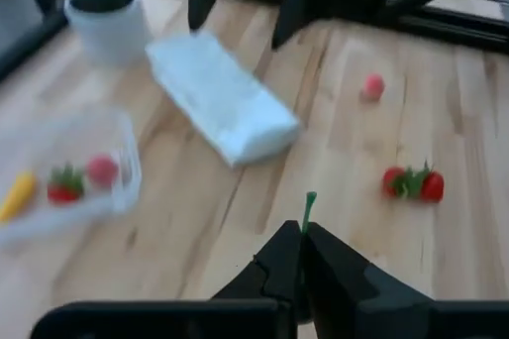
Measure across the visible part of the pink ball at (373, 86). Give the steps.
True span ≈ 3.3 cm
Endpoints: (370, 98), (378, 74)
Span in pixels = sqrt((378 - 370)^2 + (98 - 74)^2) = 25 px
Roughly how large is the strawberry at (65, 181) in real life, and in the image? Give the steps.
True span ≈ 3.9 cm
Endpoints: (65, 166), (65, 203)
Span in pixels = 203 - 166 = 37 px
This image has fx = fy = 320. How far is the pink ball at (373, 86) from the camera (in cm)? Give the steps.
Distance = focal length * true span / span in pixels = 320 * 3.3 / 25 = 42.2 cm
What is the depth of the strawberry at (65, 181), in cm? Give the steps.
Distance = focal length * true span / span in pixels = 320 * 3.9 / 37 = 33.7 cm
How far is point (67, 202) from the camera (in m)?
0.33
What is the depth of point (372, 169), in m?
0.39
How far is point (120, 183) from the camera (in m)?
0.36
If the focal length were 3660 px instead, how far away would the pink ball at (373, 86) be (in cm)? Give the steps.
Distance = focal length * true span / span in pixels = 3660 * 3.3 / 25 = 483.1 cm
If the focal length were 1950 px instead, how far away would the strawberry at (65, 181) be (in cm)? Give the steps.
Distance = focal length * true span / span in pixels = 1950 * 3.9 / 37 = 205.5 cm
